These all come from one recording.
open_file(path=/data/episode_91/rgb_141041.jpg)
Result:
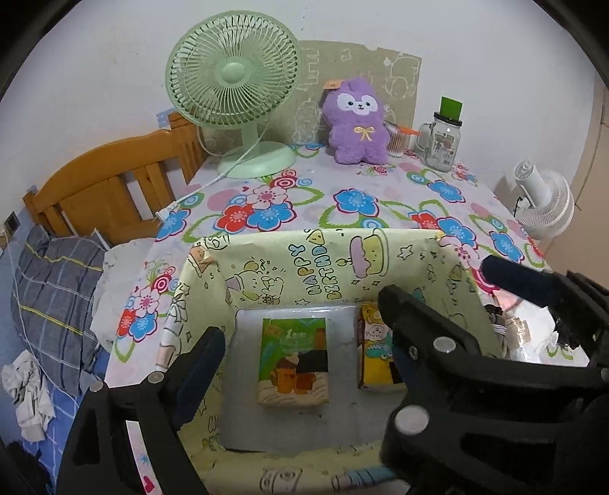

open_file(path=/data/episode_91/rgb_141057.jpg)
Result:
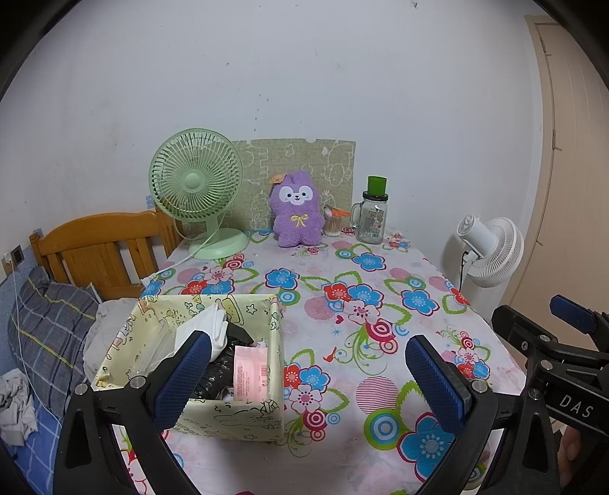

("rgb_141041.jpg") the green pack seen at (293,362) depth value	0.162 m.
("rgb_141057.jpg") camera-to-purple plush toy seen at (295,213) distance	0.602 m.
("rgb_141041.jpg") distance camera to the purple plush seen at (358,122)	0.410 m.
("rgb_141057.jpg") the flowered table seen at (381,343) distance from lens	0.340 m.
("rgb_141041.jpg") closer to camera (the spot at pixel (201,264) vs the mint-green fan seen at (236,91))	The spot at pixel (201,264).
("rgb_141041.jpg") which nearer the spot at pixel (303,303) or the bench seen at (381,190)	The spot at pixel (303,303).
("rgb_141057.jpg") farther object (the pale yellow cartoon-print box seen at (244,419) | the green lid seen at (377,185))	The green lid.
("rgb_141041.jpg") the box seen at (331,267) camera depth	0.180 m.
